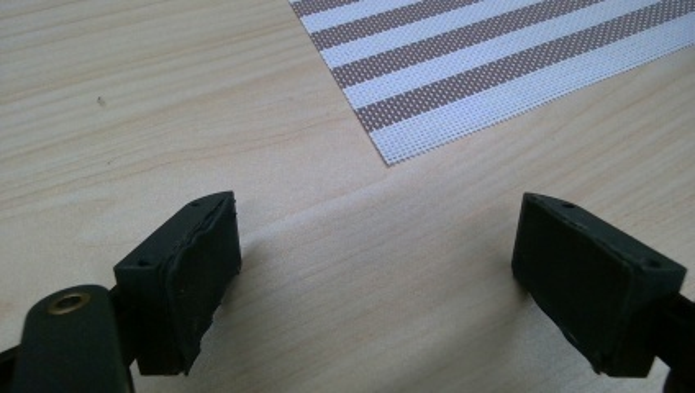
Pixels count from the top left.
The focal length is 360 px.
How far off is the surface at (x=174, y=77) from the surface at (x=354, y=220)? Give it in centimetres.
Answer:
9.2
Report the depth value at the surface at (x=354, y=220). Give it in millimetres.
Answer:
110
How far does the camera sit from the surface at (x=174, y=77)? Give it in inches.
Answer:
5.4
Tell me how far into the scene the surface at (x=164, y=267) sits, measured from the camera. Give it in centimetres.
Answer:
6.1
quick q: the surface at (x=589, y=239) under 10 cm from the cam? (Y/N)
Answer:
Y
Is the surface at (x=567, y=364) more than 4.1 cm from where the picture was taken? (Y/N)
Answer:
Y
